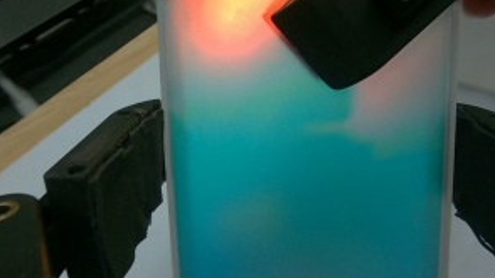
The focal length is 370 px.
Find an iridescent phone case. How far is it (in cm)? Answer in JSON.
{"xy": [310, 165], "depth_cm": 8.4}
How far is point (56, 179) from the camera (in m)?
0.063
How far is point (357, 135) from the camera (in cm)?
8.4
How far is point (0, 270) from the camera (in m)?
0.050
